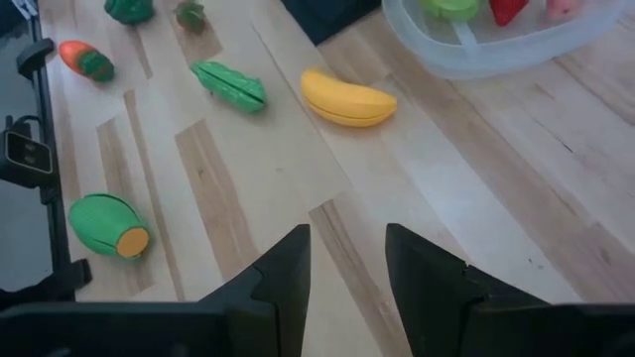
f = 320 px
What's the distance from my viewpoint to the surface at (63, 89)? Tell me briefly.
The z-distance from the camera to the surface at (63, 89) is 41.9 cm.
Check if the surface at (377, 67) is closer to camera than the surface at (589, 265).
no
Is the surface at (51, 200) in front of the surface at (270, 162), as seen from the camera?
no
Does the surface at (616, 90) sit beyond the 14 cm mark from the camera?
yes
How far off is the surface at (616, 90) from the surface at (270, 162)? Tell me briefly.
Taking depth into account, the surface at (270, 162) and the surface at (616, 90) are 29.0 cm apart.
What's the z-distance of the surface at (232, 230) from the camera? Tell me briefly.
Relative to the camera, the surface at (232, 230) sits at a depth of 28.8 cm.
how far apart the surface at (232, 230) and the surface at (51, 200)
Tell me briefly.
The Euclidean distance from the surface at (232, 230) to the surface at (51, 200) measures 22.7 cm.
